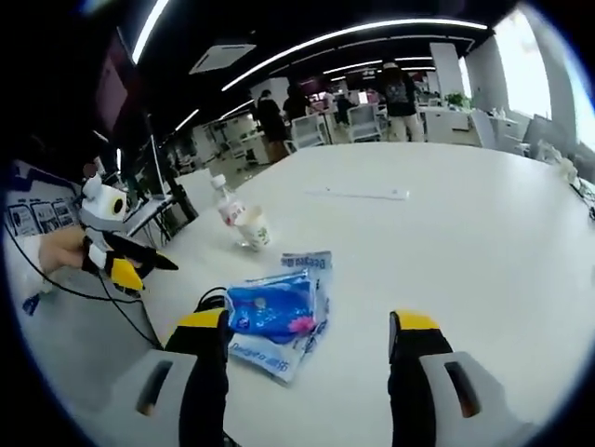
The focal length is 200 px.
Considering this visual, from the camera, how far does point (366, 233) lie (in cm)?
38.4

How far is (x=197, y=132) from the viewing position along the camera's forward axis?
4385mm

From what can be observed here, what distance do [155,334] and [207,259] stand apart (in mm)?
243

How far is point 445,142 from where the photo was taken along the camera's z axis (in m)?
2.18

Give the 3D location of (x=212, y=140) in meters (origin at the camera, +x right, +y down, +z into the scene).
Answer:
(-2.683, -2.465, 4.695)

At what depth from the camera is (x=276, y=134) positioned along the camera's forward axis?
10.851 ft

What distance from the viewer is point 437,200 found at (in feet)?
1.32

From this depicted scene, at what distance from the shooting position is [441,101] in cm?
330.6

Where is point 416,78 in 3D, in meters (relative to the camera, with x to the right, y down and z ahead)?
(2.750, -3.726, 3.270)

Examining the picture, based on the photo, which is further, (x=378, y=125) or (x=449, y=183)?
(x=378, y=125)

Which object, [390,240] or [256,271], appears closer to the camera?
[390,240]

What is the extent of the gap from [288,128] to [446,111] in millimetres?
2625

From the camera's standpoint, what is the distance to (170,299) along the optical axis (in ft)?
1.19

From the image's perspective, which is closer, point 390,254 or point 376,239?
point 390,254

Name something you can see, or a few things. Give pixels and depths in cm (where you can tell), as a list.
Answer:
- bottle (228, 212): 41.1 cm
- thin white strip (358, 193): 53.0 cm
- black wire (75, 292)

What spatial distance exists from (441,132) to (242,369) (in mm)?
3224

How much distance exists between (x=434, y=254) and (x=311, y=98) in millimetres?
3576

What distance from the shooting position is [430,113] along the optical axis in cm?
203.7
